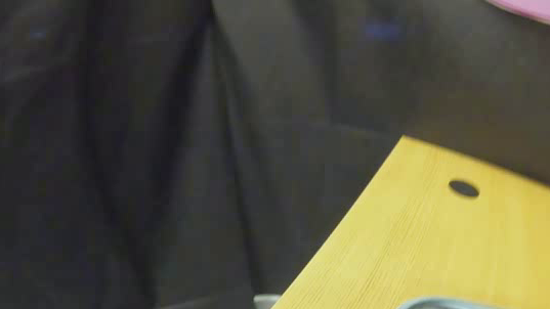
Q1. How far away from the viewer does the spot at pixel [460, 251] sit? Round it. Don't use digits.
A1. Thirty-three centimetres.

Q2. closer to camera: the spot at pixel [368, 14] or the spot at pixel [208, 151]?
A2. The spot at pixel [368, 14].

Q3. camera distance: the spot at pixel [365, 267] less than the spot at pixel [182, 211]?
A3. Yes.

Q4. As seen in the photo, which lies farther from the camera: the spot at pixel [382, 177] or the spot at pixel [333, 73]?
A4. The spot at pixel [333, 73].

Q5. Q: distance between the spot at pixel [208, 151] and the spot at pixel [333, 73]? Round it. Don't use digits.
A5. Twenty-nine centimetres.

Q6. Report the point-to-point distance between the spot at pixel [365, 267] and the spot at pixel [368, 14]. Round it. Don't use digits.
A6. Forty-five centimetres.

Q7. Based on this photo, what's the distance between the spot at pixel [460, 251] and the spot at pixel [182, 211]? Round it. Don't use digits.
A7. Fifty centimetres.

